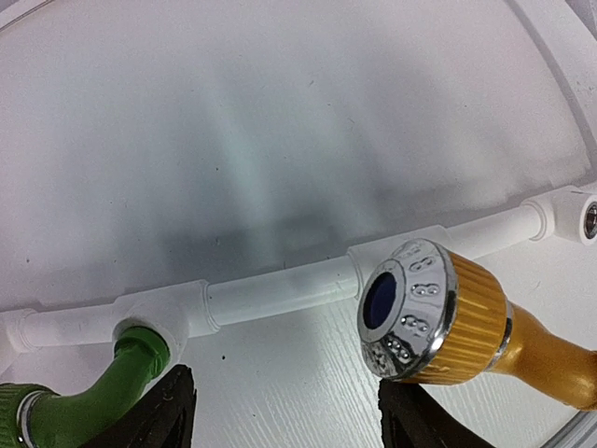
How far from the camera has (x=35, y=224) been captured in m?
0.212

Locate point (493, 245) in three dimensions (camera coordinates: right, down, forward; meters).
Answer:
(0.139, 0.018, 0.187)

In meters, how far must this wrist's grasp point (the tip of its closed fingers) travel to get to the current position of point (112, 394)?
0.075

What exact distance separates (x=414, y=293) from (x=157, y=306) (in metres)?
0.152

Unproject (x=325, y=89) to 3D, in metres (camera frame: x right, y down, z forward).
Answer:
(0.027, -0.101, 0.235)

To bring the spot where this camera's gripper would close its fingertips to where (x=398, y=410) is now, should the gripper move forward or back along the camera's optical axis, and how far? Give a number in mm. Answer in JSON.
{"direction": "back", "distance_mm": 19}

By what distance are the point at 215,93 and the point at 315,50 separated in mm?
92

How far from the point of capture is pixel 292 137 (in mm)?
226

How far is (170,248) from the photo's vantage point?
20.8 cm

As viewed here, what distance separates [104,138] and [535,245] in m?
0.367

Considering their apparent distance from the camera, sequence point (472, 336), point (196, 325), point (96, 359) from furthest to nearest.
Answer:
point (96, 359) → point (196, 325) → point (472, 336)

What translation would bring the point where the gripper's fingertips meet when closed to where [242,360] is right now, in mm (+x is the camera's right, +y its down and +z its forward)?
(-31, 41, 99)

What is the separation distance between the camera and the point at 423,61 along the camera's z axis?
24.3 centimetres

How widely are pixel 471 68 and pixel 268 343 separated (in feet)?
0.962

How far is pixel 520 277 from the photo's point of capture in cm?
20.2

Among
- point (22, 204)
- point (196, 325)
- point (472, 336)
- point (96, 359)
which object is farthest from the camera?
point (22, 204)

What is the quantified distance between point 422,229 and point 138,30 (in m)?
0.313

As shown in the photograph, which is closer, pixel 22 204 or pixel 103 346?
pixel 103 346

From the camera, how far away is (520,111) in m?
0.235

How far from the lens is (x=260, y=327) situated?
197 mm

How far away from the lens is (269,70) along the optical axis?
9.41 inches

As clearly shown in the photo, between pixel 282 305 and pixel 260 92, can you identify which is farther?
pixel 260 92

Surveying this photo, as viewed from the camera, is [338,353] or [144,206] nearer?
[338,353]

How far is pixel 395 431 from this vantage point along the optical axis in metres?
0.077

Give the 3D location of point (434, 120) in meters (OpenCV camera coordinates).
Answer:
(0.115, -0.078, 0.230)

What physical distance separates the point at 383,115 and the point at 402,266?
183 millimetres

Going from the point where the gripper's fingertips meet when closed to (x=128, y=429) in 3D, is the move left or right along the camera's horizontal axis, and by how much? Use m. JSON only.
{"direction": "left", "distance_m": 0.037}
